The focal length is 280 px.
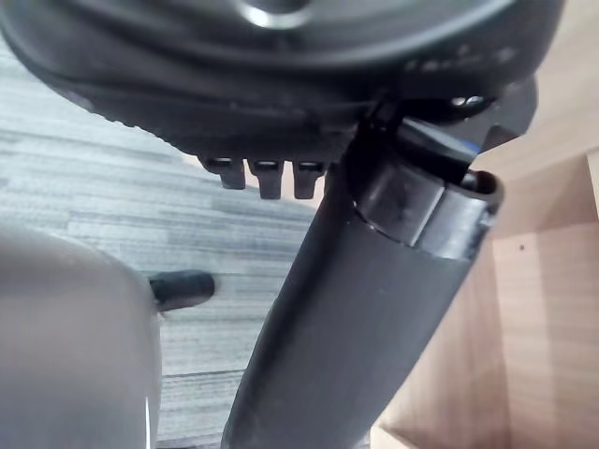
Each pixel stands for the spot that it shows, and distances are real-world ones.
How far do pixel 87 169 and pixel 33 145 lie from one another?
9.4 centimetres

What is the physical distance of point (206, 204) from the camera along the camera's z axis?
0.58 m

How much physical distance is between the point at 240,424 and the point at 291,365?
0.096 ft

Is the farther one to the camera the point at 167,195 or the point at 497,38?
the point at 167,195

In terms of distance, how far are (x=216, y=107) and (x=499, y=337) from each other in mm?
870

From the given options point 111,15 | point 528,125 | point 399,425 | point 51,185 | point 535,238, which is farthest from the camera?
point 535,238

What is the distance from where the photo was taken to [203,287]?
1.756 ft

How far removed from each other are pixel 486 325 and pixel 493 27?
821 mm

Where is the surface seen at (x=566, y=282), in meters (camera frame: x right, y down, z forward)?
(0.550, 0.092, 0.596)

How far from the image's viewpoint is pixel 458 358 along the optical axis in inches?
25.92

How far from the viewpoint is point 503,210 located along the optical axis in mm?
480

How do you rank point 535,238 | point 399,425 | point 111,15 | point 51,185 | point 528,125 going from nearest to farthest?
1. point 111,15
2. point 528,125
3. point 51,185
4. point 399,425
5. point 535,238

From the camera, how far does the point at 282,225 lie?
627mm

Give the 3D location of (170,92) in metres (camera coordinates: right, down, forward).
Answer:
(-0.023, -0.025, 0.046)

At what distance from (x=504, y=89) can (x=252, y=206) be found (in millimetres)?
584

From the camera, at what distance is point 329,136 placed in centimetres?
6.6

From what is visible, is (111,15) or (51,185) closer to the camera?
(111,15)

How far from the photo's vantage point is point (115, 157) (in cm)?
53.2

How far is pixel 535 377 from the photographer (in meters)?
0.63

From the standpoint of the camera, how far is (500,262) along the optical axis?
28.84 inches

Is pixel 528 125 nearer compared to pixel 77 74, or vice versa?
pixel 77 74

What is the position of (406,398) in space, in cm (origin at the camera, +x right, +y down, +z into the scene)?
(20.4, 33.6, 59.6)

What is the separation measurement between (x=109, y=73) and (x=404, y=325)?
2.38 inches
